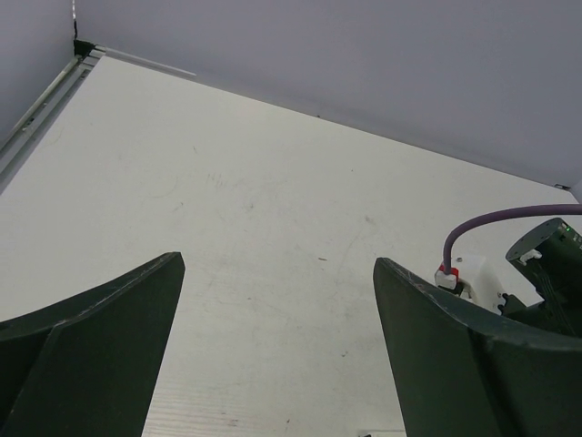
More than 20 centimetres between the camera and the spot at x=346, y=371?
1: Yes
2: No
1
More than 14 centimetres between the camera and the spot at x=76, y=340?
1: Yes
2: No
2
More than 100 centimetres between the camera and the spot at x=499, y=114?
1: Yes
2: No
2
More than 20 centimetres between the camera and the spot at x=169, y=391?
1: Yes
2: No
1
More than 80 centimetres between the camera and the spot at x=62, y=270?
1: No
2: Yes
1
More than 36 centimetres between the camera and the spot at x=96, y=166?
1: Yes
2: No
1
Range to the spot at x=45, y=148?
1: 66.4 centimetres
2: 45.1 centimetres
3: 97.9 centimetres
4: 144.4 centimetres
2
